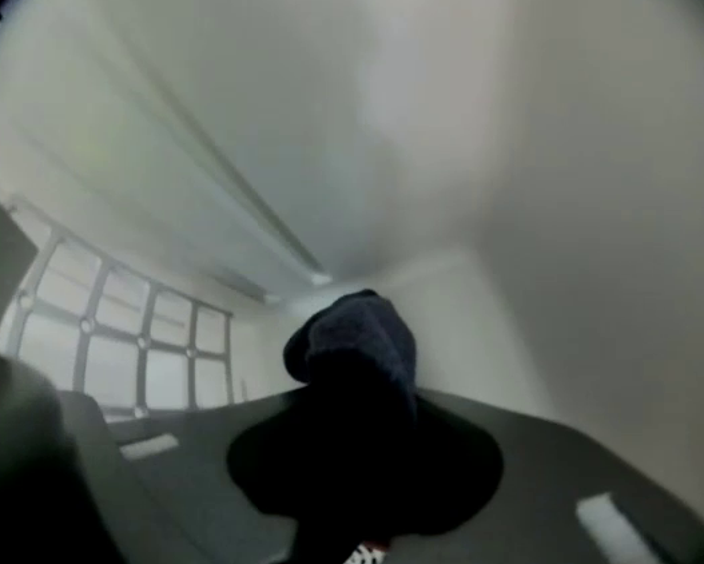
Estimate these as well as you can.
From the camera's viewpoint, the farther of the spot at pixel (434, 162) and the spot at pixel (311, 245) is the spot at pixel (311, 245).
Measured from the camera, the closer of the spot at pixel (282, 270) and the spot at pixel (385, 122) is the spot at pixel (385, 122).
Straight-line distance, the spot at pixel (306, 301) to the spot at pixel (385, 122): 10 centimeters.
